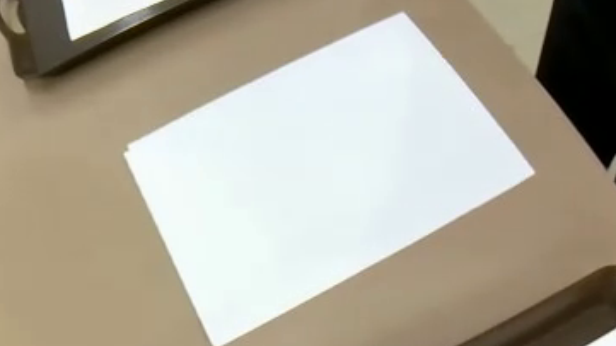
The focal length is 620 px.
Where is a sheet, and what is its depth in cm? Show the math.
Pixel: (359, 149)
Edges: (167, 249), (470, 89)
Span in pixels = sqrt((470 - 167)^2 + (249 - 89)^2) = 343 px
Real span: about 30.0 cm
Depth = focal length * real span / span in pixels = 620 * 30.0 / 343 = 54.2 cm
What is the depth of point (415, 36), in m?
0.54
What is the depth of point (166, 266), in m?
0.50
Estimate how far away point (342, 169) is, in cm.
50.4
